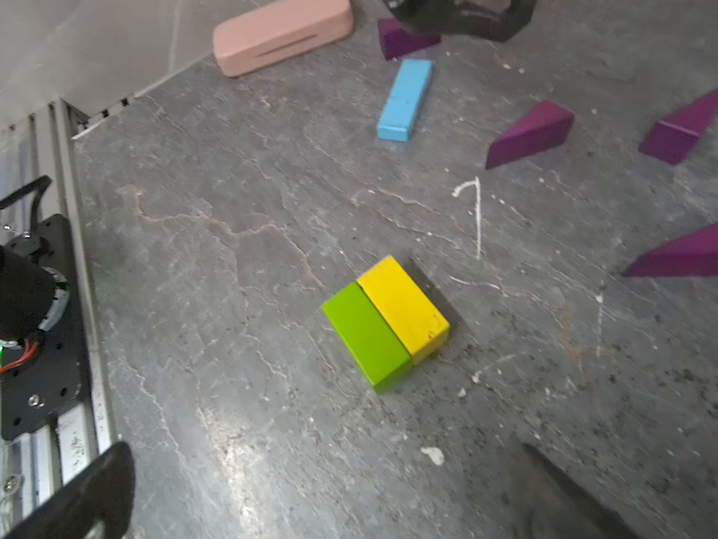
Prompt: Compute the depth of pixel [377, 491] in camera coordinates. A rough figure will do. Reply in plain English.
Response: The camera is 23 centimetres from pixel [377, 491].

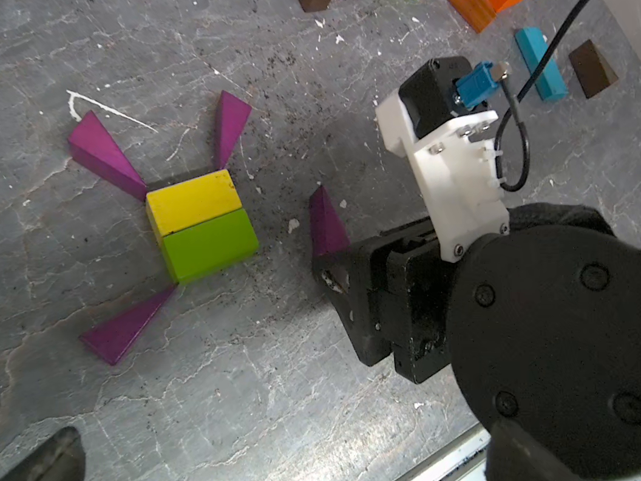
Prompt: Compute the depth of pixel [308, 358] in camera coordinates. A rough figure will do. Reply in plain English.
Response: The camera is 30 centimetres from pixel [308, 358].

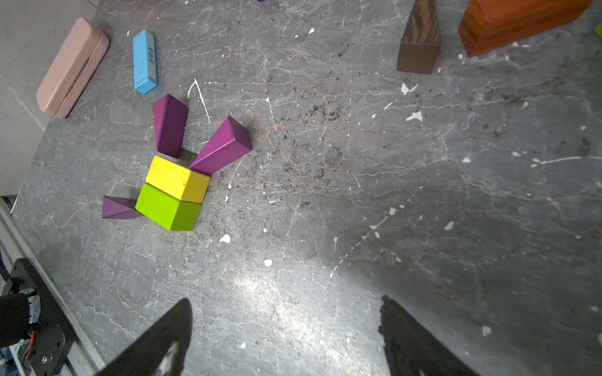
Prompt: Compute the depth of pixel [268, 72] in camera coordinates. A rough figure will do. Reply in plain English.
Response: The camera is 23 centimetres from pixel [268, 72].

